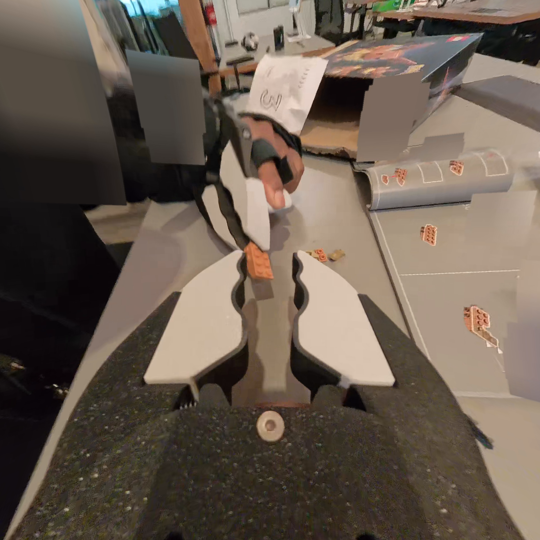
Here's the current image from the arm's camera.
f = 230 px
Where along the depth axis is the surface at <364, 7>, counting from the camera (mm)?

3095 mm

Depth to the surface at <155, 247>, please. (in mm)

282 mm

Which has the larger distance to the camera, the surface at <227, 39> or the surface at <123, 273>?

The surface at <227, 39>

Work out whether the surface at <103, 285> or the surface at <521, 70> is the more distant one.

The surface at <521, 70>

Distance of the surface at <278, 274> relative to the surface at <364, 7> (mm)?

4776 mm

Estimate depth: the surface at <278, 274>. (in mm)

226 mm

Straight-line distance, the surface at <123, 273> to the surface at <155, 247> (mm)?

47 mm

